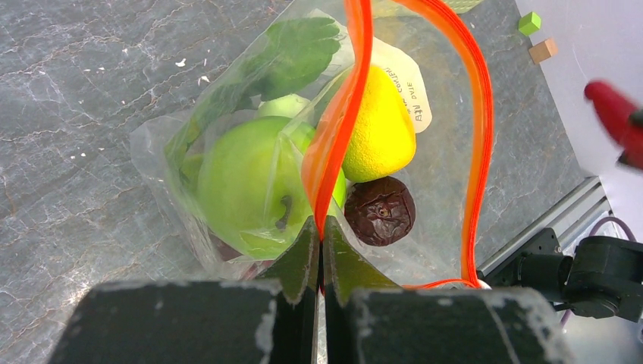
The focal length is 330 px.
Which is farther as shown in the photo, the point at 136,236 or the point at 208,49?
the point at 208,49

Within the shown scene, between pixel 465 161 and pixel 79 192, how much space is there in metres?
0.448

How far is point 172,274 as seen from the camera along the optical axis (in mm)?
282

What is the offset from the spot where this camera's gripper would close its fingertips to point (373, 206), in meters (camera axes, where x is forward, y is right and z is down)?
(0.077, 0.034, -0.002)

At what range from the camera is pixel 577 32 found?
557mm

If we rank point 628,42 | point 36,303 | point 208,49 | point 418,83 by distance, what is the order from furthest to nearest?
1. point 628,42
2. point 208,49
3. point 36,303
4. point 418,83

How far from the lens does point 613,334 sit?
56.4cm

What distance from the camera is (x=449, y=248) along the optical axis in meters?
0.428

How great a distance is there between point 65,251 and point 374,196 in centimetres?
24.0

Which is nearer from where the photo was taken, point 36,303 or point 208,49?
point 36,303

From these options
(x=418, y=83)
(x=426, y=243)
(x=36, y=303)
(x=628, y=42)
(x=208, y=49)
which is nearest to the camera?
(x=418, y=83)

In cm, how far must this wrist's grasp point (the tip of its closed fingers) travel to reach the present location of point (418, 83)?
12.4

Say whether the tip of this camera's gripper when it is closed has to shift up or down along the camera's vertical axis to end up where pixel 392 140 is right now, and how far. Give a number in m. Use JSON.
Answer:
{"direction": "up", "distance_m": 0.045}

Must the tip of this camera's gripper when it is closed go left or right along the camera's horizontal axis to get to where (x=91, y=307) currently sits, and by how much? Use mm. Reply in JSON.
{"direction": "left", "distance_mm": 23}

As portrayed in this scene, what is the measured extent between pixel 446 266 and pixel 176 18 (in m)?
0.415

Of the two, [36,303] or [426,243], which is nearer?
[36,303]

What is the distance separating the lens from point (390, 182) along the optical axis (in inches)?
9.18

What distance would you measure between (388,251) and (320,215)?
27.5 centimetres

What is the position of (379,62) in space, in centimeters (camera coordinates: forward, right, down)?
(20.5, 3.3, -7.5)

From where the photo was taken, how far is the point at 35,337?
0.777 feet

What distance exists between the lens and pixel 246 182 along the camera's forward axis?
169 mm

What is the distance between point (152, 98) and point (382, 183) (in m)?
0.221

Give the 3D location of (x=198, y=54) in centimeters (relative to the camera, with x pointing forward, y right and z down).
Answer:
(32.0, -12.6, -12.6)

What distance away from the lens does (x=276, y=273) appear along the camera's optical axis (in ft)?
0.278

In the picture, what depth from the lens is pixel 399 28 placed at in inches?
17.61

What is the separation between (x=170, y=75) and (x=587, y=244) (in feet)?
1.643

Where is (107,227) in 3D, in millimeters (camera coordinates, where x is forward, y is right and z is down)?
(266, -179, 37)
